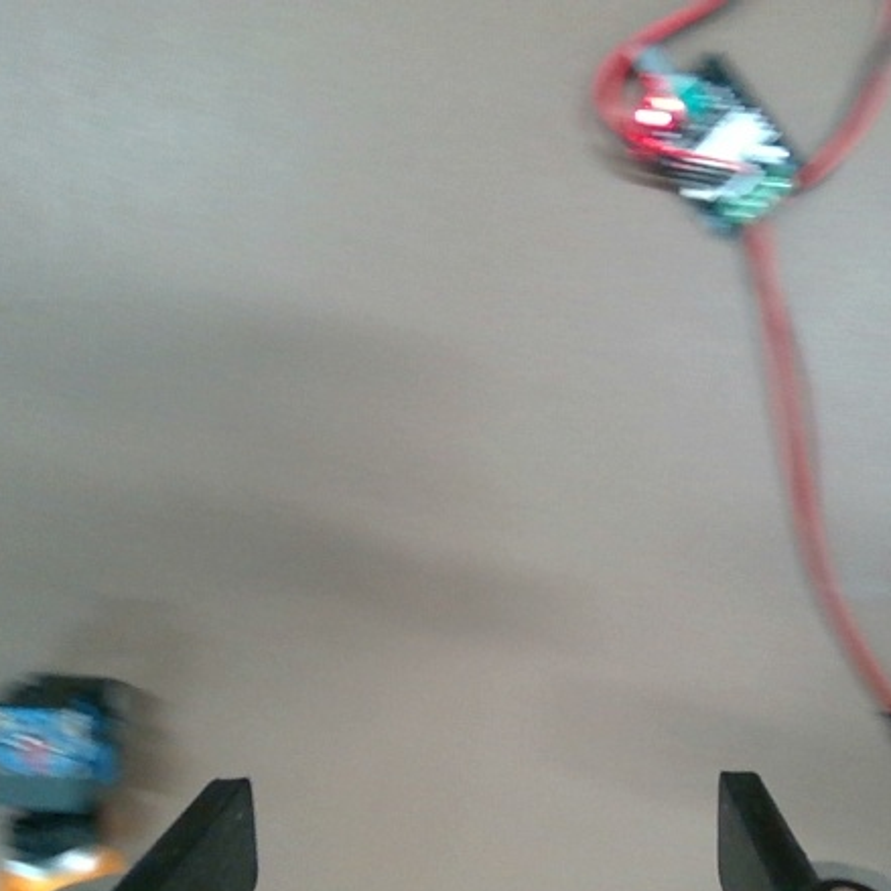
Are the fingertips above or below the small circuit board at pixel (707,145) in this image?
below
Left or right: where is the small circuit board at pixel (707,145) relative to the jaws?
right
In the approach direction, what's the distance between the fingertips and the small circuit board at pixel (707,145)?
3.9 inches
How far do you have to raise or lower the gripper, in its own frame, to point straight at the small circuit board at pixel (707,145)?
6.5 inches up
